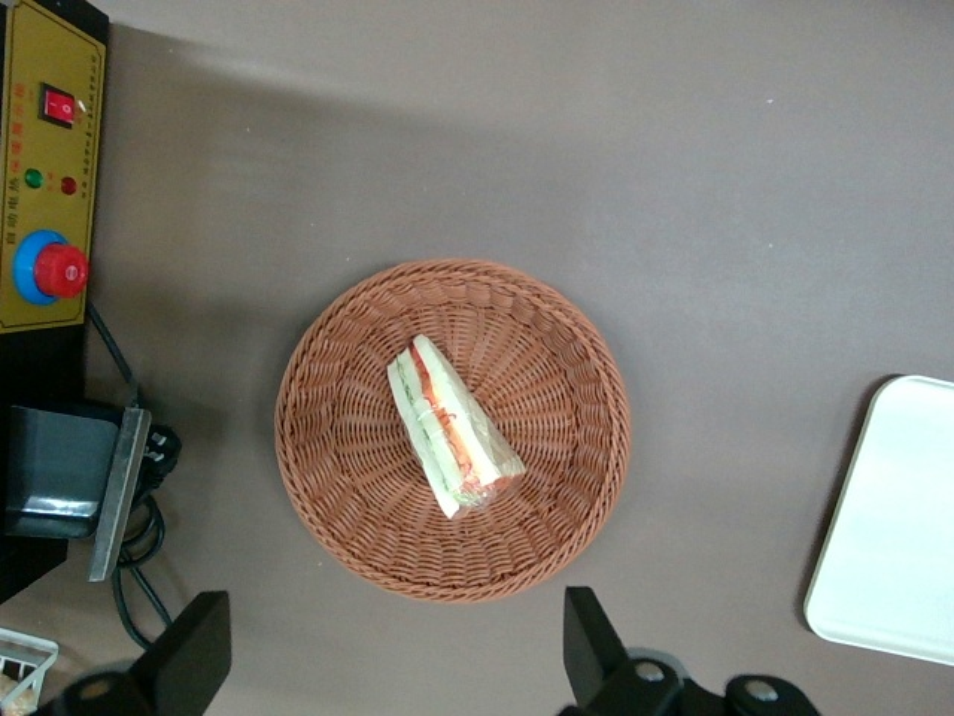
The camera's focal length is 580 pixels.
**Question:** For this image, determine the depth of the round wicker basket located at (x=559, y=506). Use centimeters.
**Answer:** Along the camera's viewing axis, the round wicker basket located at (x=559, y=506) is 51.8 centimeters out.

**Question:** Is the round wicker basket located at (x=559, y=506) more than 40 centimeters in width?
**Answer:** nope

